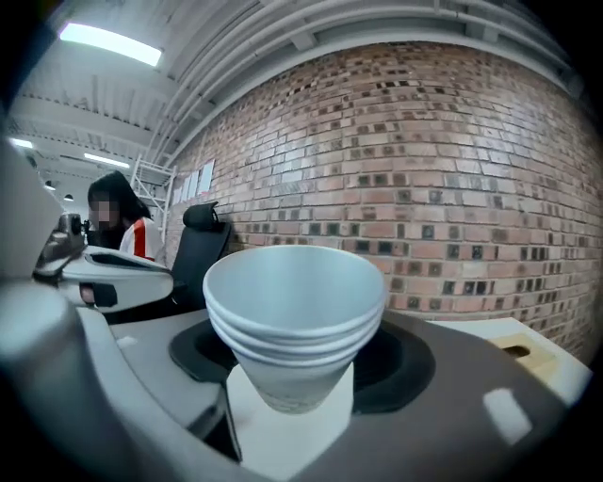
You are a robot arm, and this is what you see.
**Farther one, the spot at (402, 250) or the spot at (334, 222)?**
the spot at (334, 222)

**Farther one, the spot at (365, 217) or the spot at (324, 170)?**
the spot at (324, 170)

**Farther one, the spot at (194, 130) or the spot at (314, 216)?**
the spot at (194, 130)

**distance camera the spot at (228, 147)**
about 89.9cm

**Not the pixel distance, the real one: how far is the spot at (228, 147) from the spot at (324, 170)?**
about 83.0cm

